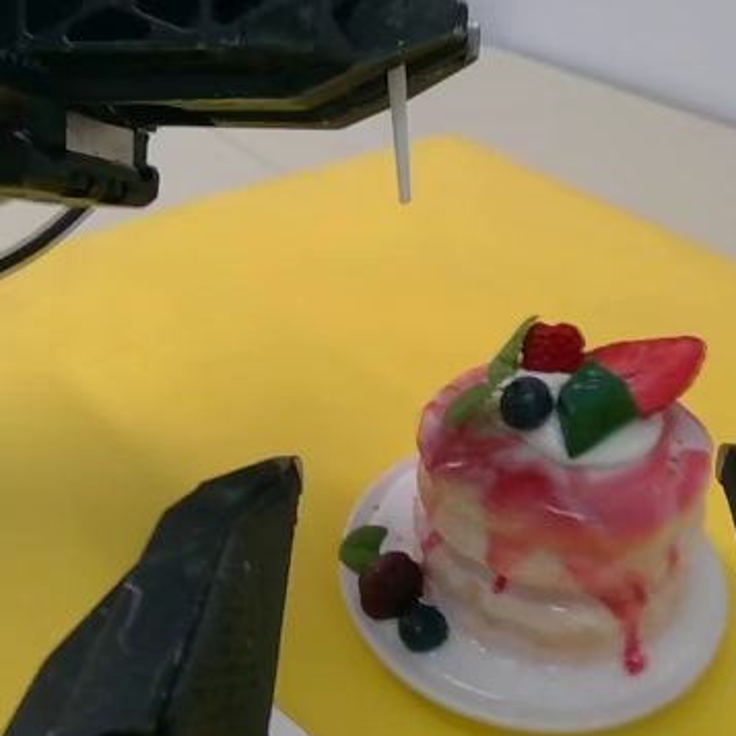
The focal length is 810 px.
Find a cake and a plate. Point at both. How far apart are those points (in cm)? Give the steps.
Cake: pixel (561, 452), depth ≈ 20.9 cm
Plate: pixel (493, 685), depth ≈ 22.1 cm
Offset in the image plane ≈ 6.7 cm
Depth offset = 22.1 − 20.9 = 1.2 cm
Total distance = √(offset in the image plane² + depth offset²) = √(6.7² + 1.2²) = 6.8 cm
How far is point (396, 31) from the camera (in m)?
0.115
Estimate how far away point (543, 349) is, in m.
0.225
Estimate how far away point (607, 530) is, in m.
0.204
